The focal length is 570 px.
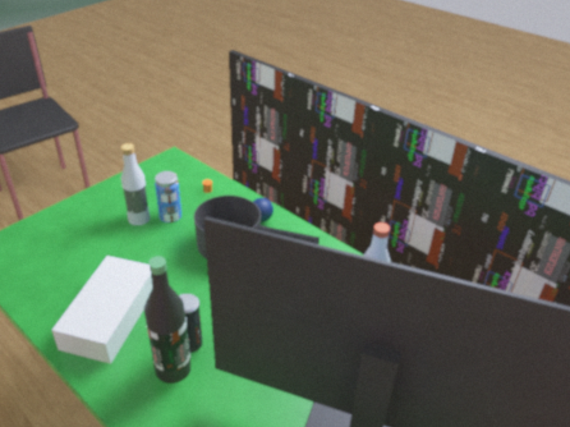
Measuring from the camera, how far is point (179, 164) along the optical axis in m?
1.79

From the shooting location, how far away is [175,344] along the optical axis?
1.08m

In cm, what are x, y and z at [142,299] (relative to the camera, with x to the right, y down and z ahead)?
(-32.6, 19.7, 128.6)

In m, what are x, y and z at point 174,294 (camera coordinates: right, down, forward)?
(-0.205, 0.150, 1.043)

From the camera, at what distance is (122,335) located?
1.21 meters

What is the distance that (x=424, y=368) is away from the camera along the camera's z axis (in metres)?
0.89

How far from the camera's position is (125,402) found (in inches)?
43.69

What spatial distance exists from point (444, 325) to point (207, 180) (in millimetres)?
987

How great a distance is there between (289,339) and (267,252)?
0.19 meters

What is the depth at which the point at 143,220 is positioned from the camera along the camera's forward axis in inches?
60.71

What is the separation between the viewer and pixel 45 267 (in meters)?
1.40

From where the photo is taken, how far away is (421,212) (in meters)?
1.64

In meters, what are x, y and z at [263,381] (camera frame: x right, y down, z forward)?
(-0.040, 0.312, 1.058)

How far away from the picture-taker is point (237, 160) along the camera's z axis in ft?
6.99
